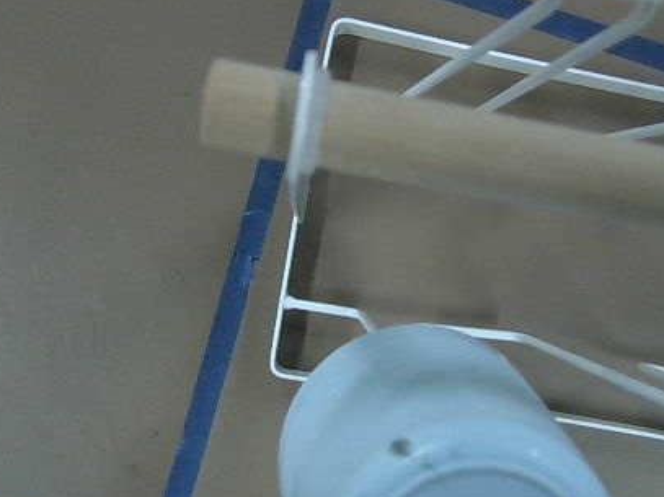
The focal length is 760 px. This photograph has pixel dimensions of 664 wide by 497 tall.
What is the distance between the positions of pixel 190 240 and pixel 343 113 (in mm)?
184

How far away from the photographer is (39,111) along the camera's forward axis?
0.933 ft

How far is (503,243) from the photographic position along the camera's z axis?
286 mm

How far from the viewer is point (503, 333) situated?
0.283 metres

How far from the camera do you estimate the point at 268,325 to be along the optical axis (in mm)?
285

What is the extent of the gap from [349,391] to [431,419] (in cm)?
3.7

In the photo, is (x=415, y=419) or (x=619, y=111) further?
(x=619, y=111)

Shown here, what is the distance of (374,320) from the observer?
0.284 meters

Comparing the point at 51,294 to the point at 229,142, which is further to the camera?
the point at 51,294

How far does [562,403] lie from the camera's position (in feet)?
0.938

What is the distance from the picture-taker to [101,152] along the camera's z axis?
0.285 metres

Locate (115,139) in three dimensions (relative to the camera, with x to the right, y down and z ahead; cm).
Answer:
(-7.9, -4.0, 28.5)

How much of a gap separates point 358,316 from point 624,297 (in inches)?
4.07

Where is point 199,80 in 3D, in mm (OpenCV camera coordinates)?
(-49, -62, 286)

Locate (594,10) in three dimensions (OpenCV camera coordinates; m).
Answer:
(0.100, -0.091, 0.290)

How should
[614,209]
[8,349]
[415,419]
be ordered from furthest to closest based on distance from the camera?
[8,349] > [415,419] > [614,209]

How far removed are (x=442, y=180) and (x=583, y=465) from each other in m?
0.059

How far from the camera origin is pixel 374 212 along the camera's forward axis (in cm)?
28.5

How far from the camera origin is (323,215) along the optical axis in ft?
0.935

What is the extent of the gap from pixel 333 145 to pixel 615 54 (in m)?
0.217

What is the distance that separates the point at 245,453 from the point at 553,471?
6.92 inches

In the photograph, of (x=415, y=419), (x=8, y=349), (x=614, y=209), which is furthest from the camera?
(x=8, y=349)

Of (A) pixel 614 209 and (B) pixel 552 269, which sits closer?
(A) pixel 614 209
